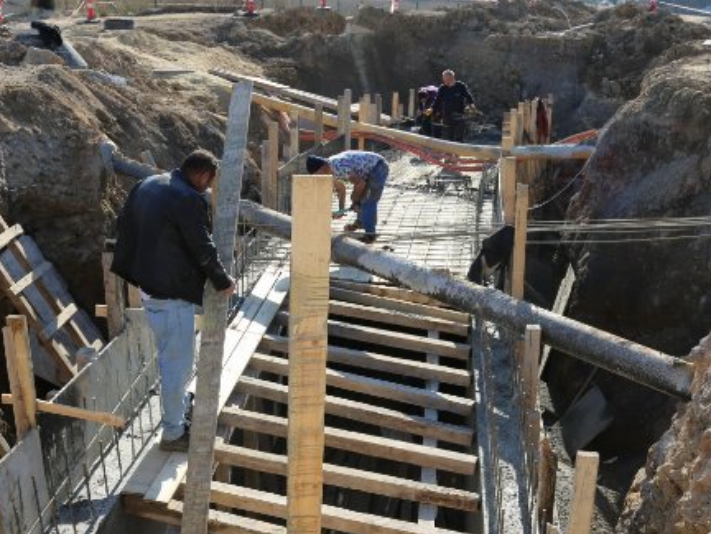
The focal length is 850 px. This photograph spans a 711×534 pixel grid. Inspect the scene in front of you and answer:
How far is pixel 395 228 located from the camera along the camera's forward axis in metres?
9.92

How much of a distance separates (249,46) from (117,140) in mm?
9006

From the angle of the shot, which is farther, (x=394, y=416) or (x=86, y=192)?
(x=86, y=192)

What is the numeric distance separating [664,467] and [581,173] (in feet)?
22.1

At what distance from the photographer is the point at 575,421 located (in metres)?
8.61

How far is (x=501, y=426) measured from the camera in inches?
228

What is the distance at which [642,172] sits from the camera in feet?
33.1

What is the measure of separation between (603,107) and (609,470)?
1044 cm

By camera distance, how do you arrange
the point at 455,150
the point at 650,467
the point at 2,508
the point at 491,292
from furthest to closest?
1. the point at 455,150
2. the point at 491,292
3. the point at 650,467
4. the point at 2,508

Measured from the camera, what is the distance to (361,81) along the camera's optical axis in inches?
773

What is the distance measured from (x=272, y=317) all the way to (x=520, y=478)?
8.97ft

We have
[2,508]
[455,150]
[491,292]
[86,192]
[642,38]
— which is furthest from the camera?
[642,38]

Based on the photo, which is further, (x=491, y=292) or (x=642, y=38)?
(x=642, y=38)

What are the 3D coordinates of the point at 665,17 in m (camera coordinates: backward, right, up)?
(-17.66, 6.55, 5.27)

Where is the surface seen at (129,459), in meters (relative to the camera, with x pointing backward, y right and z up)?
(-5.40, -1.40, -1.19)

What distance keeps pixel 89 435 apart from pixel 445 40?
17267 millimetres

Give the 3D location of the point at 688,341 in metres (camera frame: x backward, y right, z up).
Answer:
(-8.16, 3.27, -0.74)

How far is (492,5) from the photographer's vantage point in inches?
866

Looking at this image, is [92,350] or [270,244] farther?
[270,244]

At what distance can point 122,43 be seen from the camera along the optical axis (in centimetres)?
1595

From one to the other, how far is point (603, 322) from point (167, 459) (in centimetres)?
560

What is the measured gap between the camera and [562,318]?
6.15m

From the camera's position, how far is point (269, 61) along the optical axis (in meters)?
18.4
